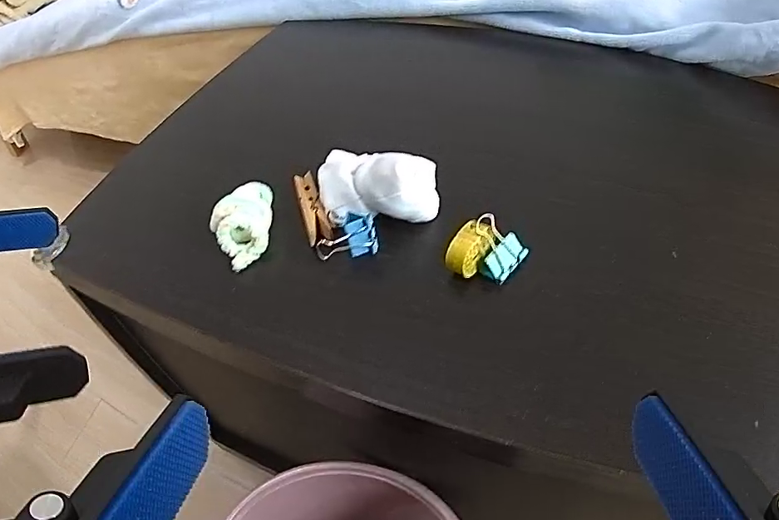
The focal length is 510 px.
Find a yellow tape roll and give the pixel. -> (467, 245)
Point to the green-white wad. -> (243, 224)
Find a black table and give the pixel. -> (625, 149)
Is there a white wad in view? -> Yes
